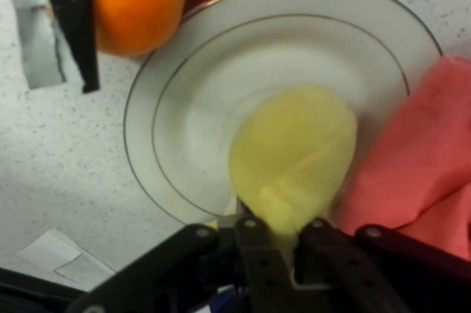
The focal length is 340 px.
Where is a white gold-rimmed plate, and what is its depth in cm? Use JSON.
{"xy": [195, 139], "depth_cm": 18.8}
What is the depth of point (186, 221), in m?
0.217
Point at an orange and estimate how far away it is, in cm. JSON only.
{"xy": [137, 23], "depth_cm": 10.7}
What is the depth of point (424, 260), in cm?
10.4
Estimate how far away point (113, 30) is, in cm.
10.8
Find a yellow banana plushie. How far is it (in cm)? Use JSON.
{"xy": [293, 148], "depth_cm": 13.1}
